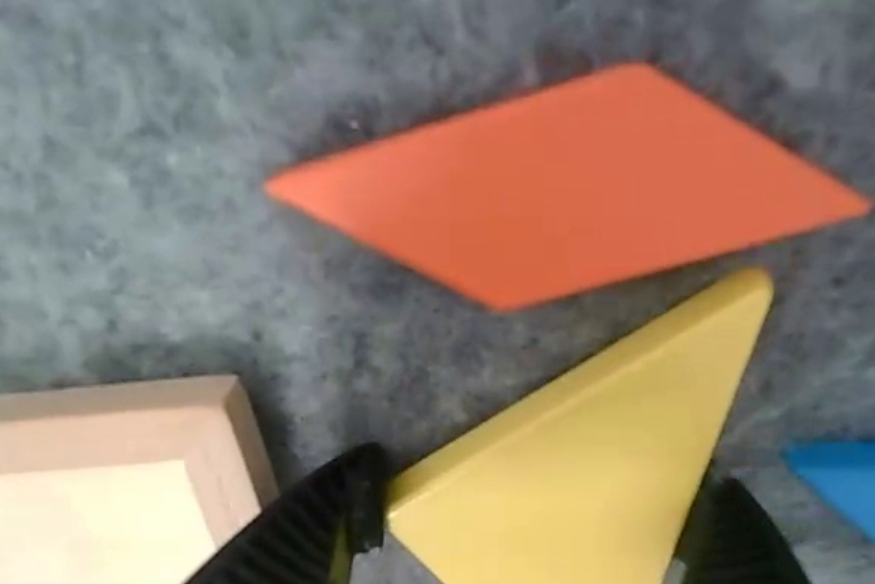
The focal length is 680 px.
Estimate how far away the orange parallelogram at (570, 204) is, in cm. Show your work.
Real size ≈ 2.5 cm
Edges: (540, 90), (592, 287)
Size in the image = √((592 - 540)² + (287 - 90)²) = 204 px
Depth = focal length · real size / size in the image = 680 · 2.5 / 204 = 8.3 cm
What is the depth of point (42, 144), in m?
0.092
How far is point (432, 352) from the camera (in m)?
0.106
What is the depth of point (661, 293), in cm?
10.0
